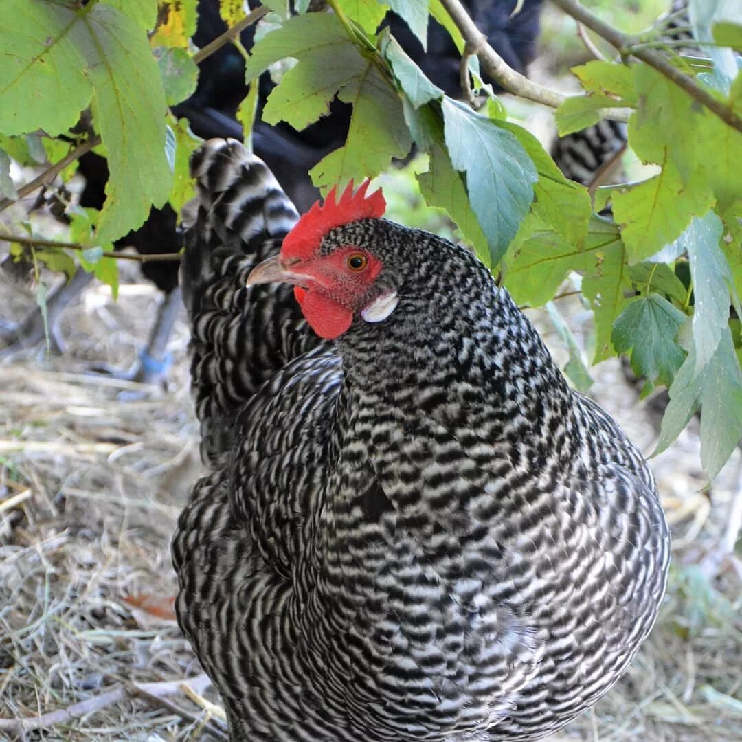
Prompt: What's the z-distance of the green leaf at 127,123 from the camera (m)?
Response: 0.627

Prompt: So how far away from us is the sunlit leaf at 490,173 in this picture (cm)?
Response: 58.9

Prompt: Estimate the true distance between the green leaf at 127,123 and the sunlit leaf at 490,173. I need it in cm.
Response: 16.5

